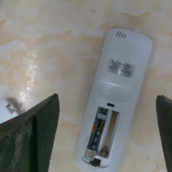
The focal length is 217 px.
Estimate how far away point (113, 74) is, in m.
0.195
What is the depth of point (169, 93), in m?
0.213
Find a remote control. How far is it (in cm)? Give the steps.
Position in the image: (116, 103)
Opposite edges: (89, 97), (134, 109)
Apparent span = √((134 − 89)² + (109 − 97)²) = 47 px
Physical span ≈ 4.4 cm
Distance = focal length × physical span / apparent span = 217 × 4.4 / 47 = 20.3 cm
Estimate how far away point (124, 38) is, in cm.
19.7
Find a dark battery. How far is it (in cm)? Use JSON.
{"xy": [96, 133], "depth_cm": 20.0}
